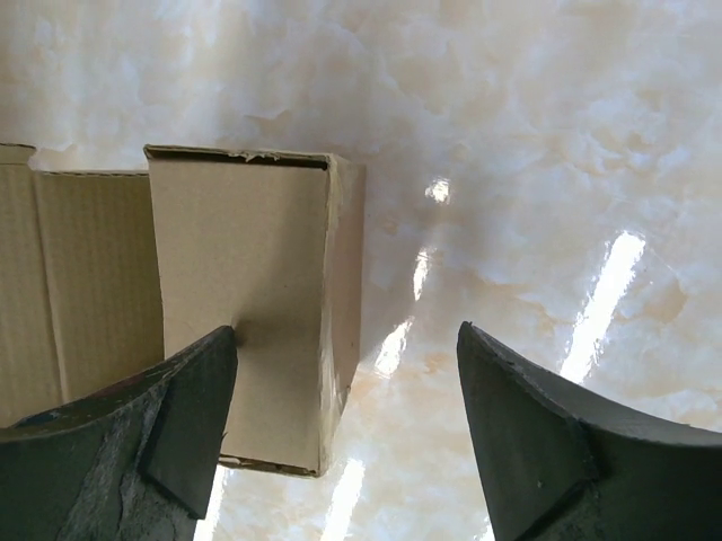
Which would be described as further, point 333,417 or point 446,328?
point 446,328

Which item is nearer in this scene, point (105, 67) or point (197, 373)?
point (197, 373)

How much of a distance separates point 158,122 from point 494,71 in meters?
0.188

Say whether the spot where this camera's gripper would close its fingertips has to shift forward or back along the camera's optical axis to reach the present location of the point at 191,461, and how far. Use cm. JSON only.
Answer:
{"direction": "back", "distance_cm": 4.5}

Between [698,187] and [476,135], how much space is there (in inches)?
3.87

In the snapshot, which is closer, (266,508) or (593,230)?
(593,230)

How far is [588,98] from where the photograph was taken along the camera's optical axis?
0.194m

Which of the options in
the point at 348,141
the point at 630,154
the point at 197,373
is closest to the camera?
the point at 197,373

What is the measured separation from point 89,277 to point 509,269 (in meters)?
0.184

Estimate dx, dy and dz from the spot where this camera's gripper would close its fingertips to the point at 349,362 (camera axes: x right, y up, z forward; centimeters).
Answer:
(-0.2, -2.3, 6.5)

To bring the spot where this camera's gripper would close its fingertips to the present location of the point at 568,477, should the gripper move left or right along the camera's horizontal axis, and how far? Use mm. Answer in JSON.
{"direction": "right", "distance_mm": 38}

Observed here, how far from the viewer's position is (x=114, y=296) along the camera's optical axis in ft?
0.569

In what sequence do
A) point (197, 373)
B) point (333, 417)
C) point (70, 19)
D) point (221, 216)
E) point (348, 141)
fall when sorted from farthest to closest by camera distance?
point (70, 19)
point (348, 141)
point (333, 417)
point (221, 216)
point (197, 373)

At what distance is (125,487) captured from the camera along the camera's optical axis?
0.247ft

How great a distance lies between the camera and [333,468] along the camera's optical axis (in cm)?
27.2

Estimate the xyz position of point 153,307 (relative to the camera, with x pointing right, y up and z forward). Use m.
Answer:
(-0.087, -0.014, 0.185)

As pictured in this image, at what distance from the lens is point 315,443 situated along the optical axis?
15.3cm

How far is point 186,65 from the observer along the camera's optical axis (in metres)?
0.244

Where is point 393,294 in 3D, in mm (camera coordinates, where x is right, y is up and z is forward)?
(17, -11, 238)

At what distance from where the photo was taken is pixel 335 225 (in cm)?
14.6

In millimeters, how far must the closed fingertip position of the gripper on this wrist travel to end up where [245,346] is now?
36

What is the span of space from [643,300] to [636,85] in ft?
0.316

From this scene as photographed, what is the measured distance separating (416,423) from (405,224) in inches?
4.43

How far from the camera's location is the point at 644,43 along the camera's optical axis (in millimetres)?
185

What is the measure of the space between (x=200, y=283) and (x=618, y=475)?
128 mm

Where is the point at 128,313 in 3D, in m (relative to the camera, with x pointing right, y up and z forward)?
(-0.094, -0.016, 0.178)

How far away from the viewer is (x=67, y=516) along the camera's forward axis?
6.2 cm
